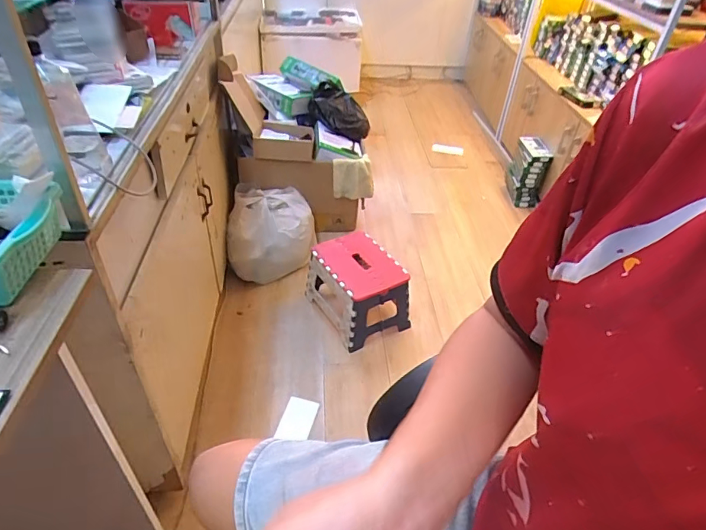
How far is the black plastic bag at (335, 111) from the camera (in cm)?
179.3
